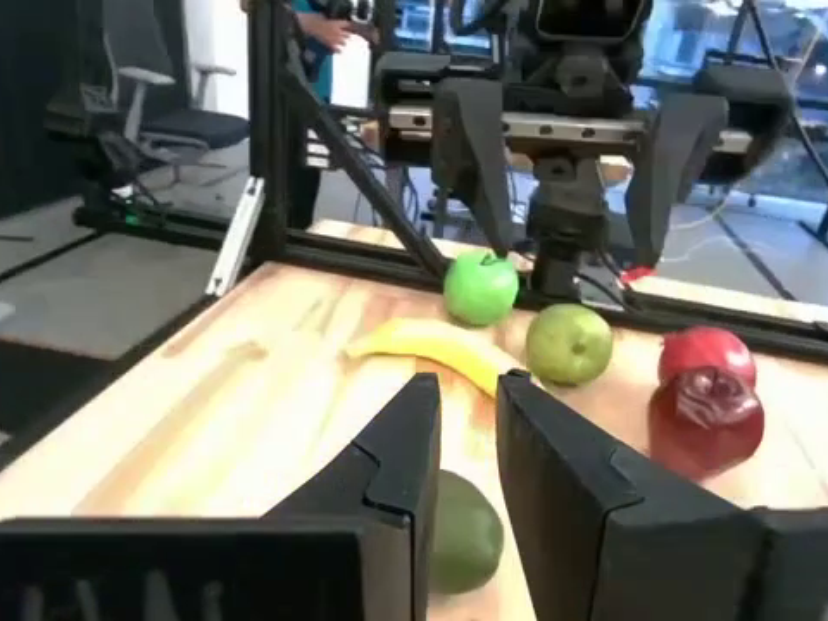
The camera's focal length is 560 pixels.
Prompt: If I crop the image to keep only what lies left of the gripper, will the dark red apple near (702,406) still be in the crop?
Response: No

Prompt: If a tool sits on the left side of the dark red apple in the camera's view and pushes it sideways, will the dark red apple move away from the gripper?
Response: Yes

